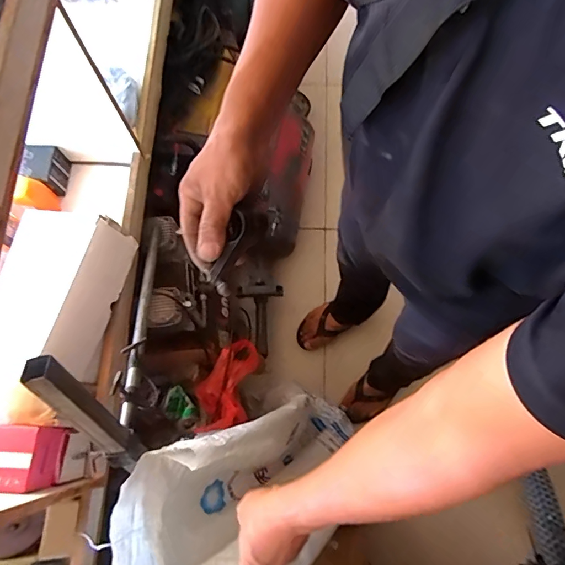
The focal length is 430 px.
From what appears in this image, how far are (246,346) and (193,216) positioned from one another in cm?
62.9

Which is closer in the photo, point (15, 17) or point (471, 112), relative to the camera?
point (471, 112)

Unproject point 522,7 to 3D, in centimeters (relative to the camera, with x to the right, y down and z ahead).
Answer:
(10.1, -11.6, 18.2)

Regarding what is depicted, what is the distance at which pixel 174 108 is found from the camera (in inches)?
43.56

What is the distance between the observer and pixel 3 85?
1.586ft

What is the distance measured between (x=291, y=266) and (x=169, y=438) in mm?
670

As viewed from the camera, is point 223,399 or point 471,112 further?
point 223,399

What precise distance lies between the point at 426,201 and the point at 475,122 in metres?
0.086

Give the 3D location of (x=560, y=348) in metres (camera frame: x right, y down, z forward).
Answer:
(0.144, 0.035, 0.223)

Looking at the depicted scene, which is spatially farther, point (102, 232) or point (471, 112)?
point (102, 232)

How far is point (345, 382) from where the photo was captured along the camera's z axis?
4.375ft

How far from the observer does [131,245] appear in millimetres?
852

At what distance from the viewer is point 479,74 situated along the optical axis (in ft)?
0.714

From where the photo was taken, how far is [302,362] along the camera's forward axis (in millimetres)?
1392

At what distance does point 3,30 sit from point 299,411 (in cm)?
77.4

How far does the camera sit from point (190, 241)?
1.548 feet

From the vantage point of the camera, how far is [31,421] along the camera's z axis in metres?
0.652

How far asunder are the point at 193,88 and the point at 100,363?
0.779 meters

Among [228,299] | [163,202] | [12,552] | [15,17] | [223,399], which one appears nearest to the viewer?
[15,17]

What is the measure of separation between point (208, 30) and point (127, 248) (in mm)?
694

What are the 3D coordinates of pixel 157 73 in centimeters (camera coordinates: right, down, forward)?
(-29.4, -49.1, 101.1)

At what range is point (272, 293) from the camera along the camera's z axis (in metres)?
1.256

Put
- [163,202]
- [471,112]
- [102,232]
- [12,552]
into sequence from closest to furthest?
1. [471,112]
2. [12,552]
3. [102,232]
4. [163,202]
